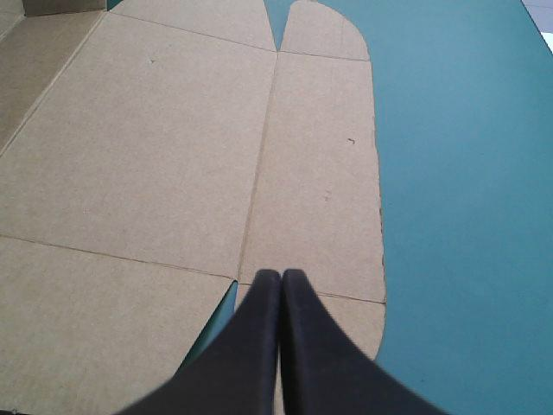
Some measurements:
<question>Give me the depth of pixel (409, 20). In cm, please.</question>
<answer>approximately 53.4 cm</answer>
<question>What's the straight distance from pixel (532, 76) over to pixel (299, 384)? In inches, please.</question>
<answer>approximately 20.2 in</answer>
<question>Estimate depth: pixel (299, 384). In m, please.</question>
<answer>approximately 0.068 m</answer>
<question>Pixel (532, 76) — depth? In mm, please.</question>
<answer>approximately 472 mm</answer>
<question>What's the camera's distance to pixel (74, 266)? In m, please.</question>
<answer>approximately 0.283 m</answer>
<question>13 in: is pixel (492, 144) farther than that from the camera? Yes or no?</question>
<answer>yes</answer>
